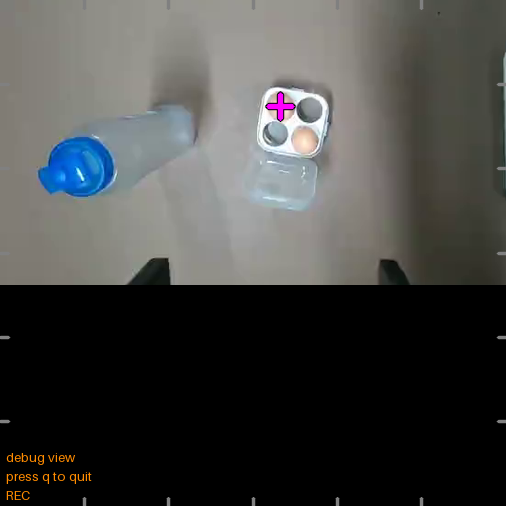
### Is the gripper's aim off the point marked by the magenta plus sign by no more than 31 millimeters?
no

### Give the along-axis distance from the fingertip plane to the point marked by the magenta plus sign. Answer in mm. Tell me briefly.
It's 401 millimeters.

